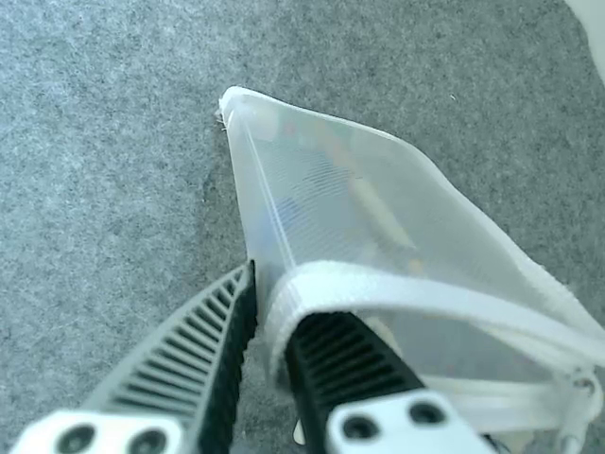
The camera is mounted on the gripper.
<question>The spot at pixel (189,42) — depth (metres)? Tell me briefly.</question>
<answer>The distance from the camera to the spot at pixel (189,42) is 0.252 metres.</answer>
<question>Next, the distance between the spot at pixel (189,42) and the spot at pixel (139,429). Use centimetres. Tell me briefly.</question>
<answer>From the spot at pixel (189,42) to the spot at pixel (139,429) it is 23.6 centimetres.</answer>
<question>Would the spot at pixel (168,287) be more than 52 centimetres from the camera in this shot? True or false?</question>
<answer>false</answer>
